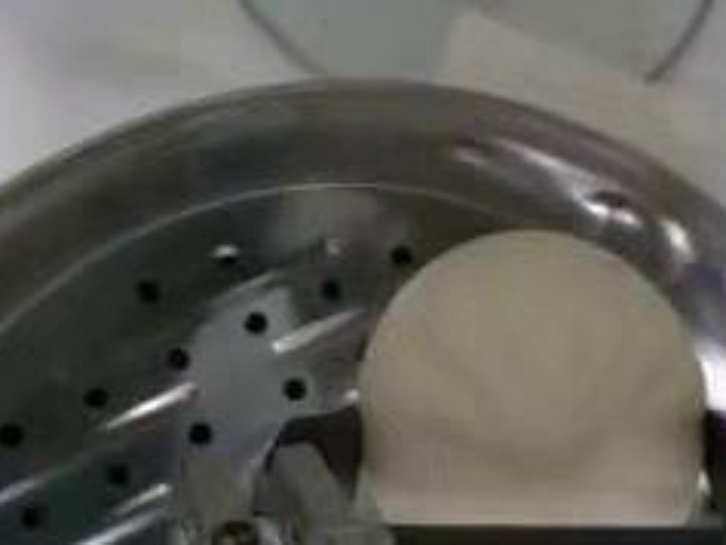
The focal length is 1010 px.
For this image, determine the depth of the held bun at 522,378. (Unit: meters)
0.216
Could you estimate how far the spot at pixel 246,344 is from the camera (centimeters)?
31.2
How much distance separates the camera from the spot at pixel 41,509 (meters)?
0.301
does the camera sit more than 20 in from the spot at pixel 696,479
No
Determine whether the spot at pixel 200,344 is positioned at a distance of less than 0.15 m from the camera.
No
